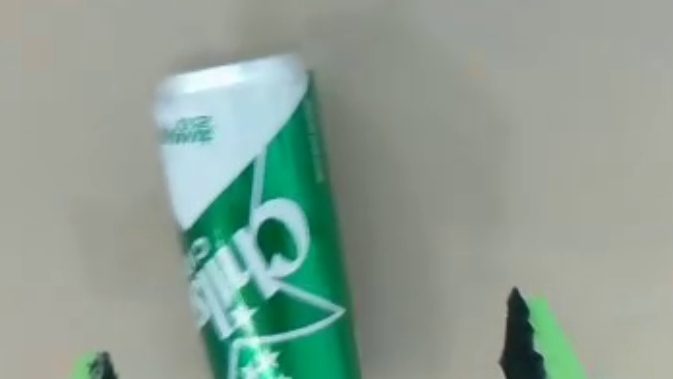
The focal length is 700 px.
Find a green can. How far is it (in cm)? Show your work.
Location: (254, 260)
Edges: (187, 280), (342, 253)
Apparent span = sqrt((342 - 187)^2 + (280 - 253)^2) = 157 px
Real span: about 4.9 cm
Distance = focal length * real span / apparent span = 700 * 4.9 / 157 = 21.8 cm
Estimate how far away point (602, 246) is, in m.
0.258
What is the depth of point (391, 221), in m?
0.257
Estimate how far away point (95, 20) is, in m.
0.251
